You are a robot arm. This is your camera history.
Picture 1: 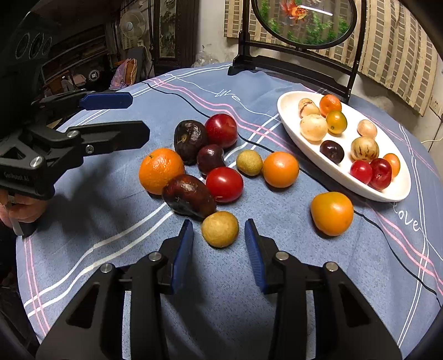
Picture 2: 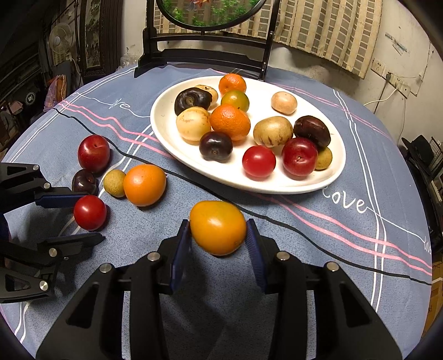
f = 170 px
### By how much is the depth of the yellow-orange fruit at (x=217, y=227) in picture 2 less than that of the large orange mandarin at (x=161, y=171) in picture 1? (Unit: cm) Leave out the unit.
3.2

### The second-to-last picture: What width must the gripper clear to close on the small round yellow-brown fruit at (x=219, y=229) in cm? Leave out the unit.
2.8

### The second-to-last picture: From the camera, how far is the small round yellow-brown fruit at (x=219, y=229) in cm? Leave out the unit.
11.4

